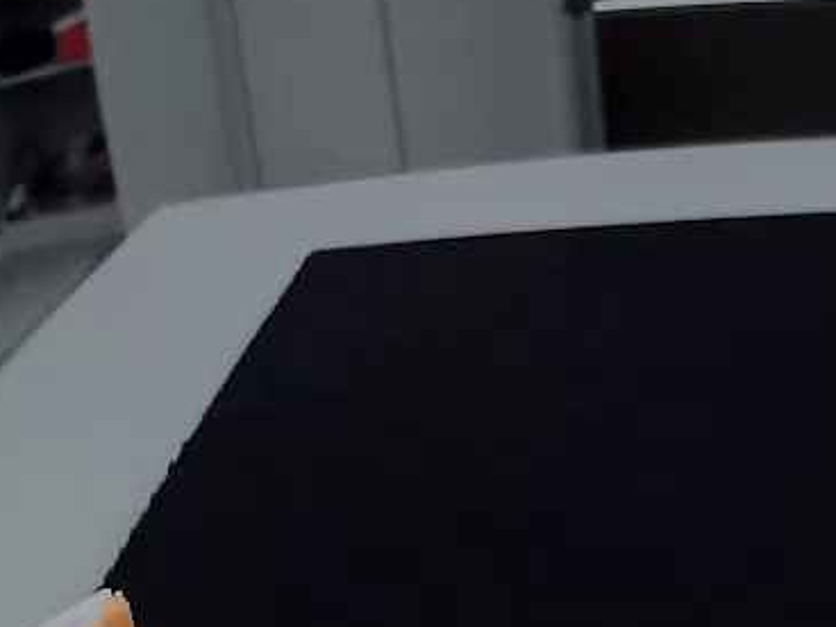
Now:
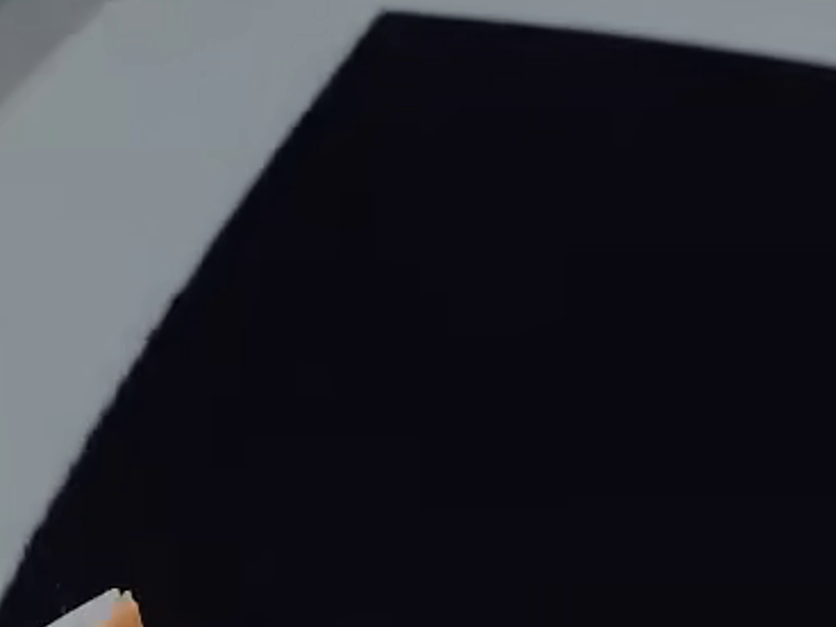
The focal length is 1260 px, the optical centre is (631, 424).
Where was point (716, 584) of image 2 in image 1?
[646, 514]
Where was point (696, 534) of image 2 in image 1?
[624, 492]
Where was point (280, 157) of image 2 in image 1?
[256, 359]
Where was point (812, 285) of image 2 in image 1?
[695, 351]
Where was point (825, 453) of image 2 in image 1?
[721, 433]
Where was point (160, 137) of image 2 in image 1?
[153, 369]
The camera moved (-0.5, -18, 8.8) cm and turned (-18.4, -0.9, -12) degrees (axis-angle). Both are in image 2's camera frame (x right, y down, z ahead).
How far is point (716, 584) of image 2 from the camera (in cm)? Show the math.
In image 1: (646, 514)
Lens distortion: small
Corrected for the turn = (646, 514) rotated by (18.4, 0.9, 12) degrees = (690, 109)
Shift in y = 109 − 584 = -475 px
Pixels from centre = 109 − 424 = -315 px
Depth = (focal length × move down − pixels from centre × move ahead) / shift = (1260 × (-18) − (-315) × 8.8) / (-475) = (-22680 − (-2772)) / (-475) = -19908 / (-475) = 41.9 cm
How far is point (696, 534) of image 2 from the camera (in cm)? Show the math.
In image 1: (624, 492)
Lens distortion: small
Corrected for the turn = (624, 492) rotated by (18.4, 0.9, 12) degrees = (673, 81)
Shift in y = 81 − 534 = -453 px
Pixels from centre = 81 − 424 = -343 px
Depth = (focal length × move down − pixels from centre × move ahead) / shift = (1260 × (-18) − (-343) × 8.8) / (-453) = (-22680 − (-3018.4)) / (-453) = -19661.6 / (-453) = 43.4 cm
